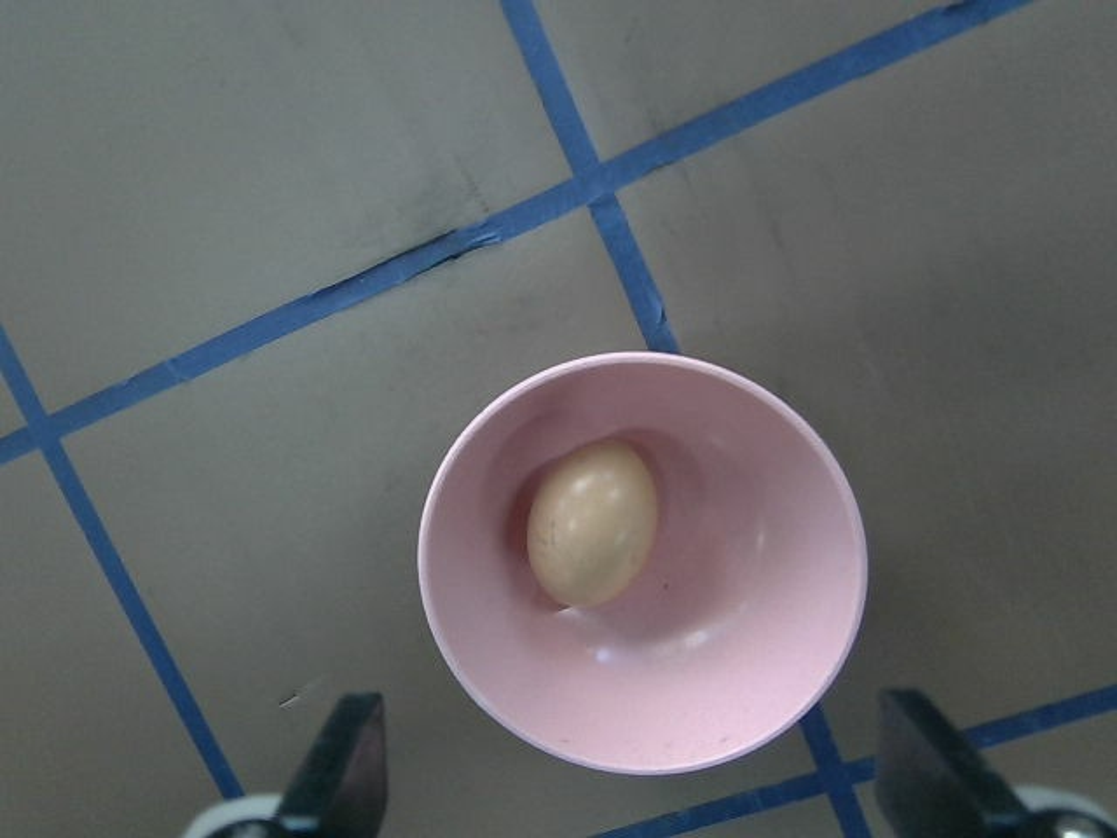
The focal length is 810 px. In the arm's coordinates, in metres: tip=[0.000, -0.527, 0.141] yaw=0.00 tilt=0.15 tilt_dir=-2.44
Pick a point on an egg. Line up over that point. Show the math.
Egg: pixel (596, 521)
Where the gripper would land: (638, 530)
Offset right in the picture ≈ -0.013 m
Offset up in the picture ≈ 0.004 m
Picture right, in the arm's axes = (cos(yaw), sin(yaw)) = (cos(0.00), sin(0.00)) = (1.000, 0.000)
Picture up, in the arm's axes = (-sin(yaw), cos(yaw)) = (0.000, 1.000)
Move = offset right * picture right + offset up * picture up = -0.013 * (1.000, 0.000) + 0.004 * (0.000, 1.000) = (-0.013, 0.004) m
Target = tip + move = (0.000, -0.527) + (-0.013, 0.004) = (-0.013, -0.523) m
Length of the move = sqrt((-0.013)^2 + 0.004^2) = 0.014 m
Lined up before the move (within 0.02 m)? 0.014 < 0.02, so yes
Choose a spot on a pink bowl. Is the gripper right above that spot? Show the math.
Pink bowl: pixel (768, 662)
Where the gripper would land: (638, 530)
Offset right in the picture ≈ 0.043 m
Offset up in the picture ≈ -0.042 m
Picture right, in the arm's axes = (cos(yaw), sin(yaw)) = (cos(0.00), sin(0.00)) = (1.000, 0.000)
Picture up, in the arm's axes = (-sin(yaw), cos(yaw)) = (0.000, 1.000)
Move = offset right * picture right + offset up * picture up = 0.043 * (1.000, 0.000) + (-0.042) * (0.000, 1.000) = (0.043, -0.042) m
Target = tip + move = (0.000, -0.527) + (0.043, -0.042) = (0.043, -0.569) m
Length of the move = sqrt(0.043^2 + (-0.042)^2) = 0.060 m
Lined up (within 0.02 m)? 0.060 >= 0.02, so no
